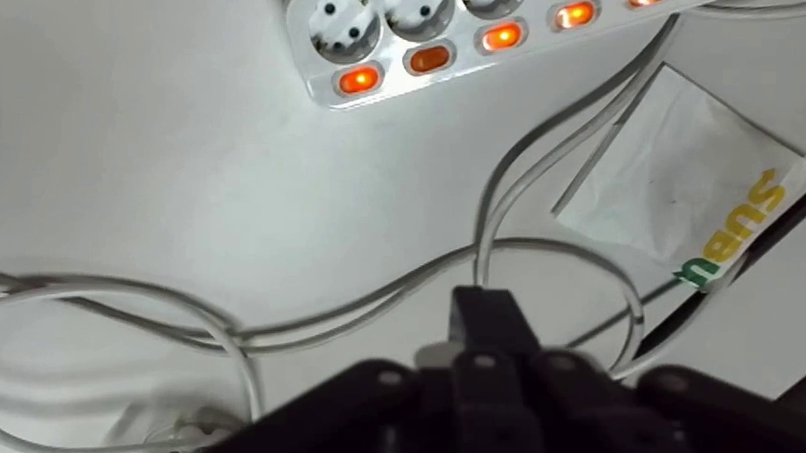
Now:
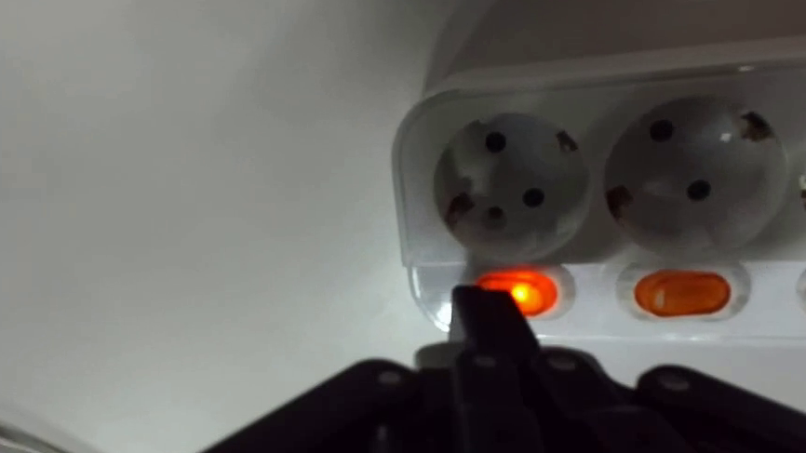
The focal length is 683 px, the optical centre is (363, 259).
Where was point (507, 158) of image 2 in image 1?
[337, 16]
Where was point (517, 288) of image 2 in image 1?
[360, 76]
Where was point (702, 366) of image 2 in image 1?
[452, 103]
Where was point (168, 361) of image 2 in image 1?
[167, 192]
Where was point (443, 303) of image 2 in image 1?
[326, 96]
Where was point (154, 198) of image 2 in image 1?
[138, 90]
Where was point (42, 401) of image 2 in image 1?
[85, 248]
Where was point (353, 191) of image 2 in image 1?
[256, 56]
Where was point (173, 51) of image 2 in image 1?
out of view
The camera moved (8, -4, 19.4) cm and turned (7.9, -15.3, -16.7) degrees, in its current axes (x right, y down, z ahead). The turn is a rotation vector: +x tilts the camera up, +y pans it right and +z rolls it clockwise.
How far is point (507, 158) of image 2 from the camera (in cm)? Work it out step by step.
Match in image 1: (337, 16)
Lens distortion: small
Corrected for the turn = (337, 16) rotated by (-7.9, 15.3, 16.7) degrees = (576, 139)
Disparity in x = 576 - 507 = 69 px
Pixels from centre = 576 - 363 = 213 px
Depth = (focal length · move right - pixels from centre · move ahead) / disparity = (683 · 8 - 213 · 19.4) / 69 = (5464 - 4132.2) / 69 = 1331.8 / 69 = 19.3 cm
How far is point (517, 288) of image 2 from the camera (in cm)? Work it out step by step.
Match in image 1: (360, 76)
Lens distortion: small
Corrected for the turn = (360, 76) rotated by (-7.9, 15.3, 16.7) degrees = (583, 201)
Disparity in y = 201 - 288 = -87 px
Pixels from centre = 201 - 259 = -58 px
Depth = (focal length · move down - pixels from centre · move ahead) / disparity = (683 · (-4) - (-58) · 19.4) / (-87) = (-2732 - (-1125.2)) / (-87) = -1606.8 / (-87) = 18.5 cm
